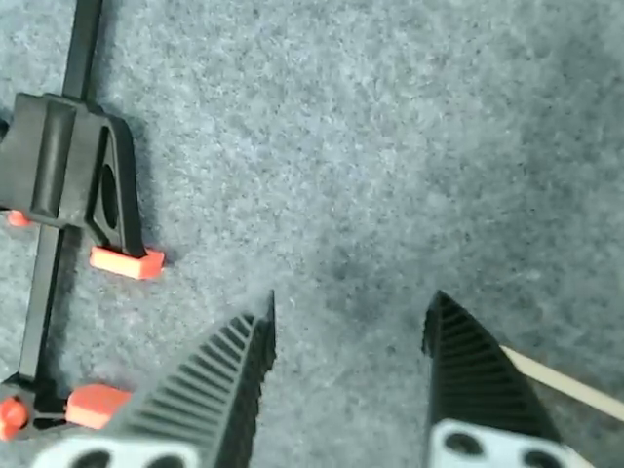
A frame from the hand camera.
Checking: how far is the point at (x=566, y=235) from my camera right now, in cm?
approximately 14.7 centimetres
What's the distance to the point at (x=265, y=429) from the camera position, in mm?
approximately 163 millimetres
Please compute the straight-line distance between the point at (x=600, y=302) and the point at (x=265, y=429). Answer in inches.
approximately 5.0 inches
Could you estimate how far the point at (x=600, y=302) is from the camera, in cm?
approximately 15.1 centimetres
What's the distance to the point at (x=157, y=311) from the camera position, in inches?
approximately 6.2 inches
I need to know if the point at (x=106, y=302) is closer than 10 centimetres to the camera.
no
